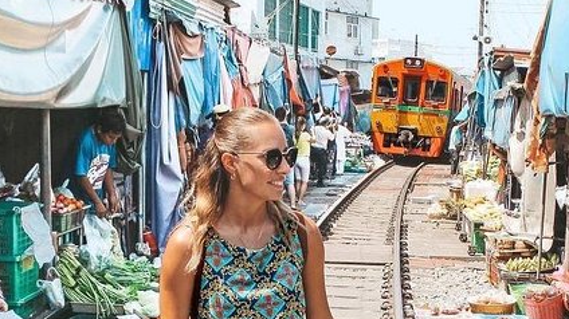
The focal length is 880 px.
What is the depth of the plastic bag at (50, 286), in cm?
744.9
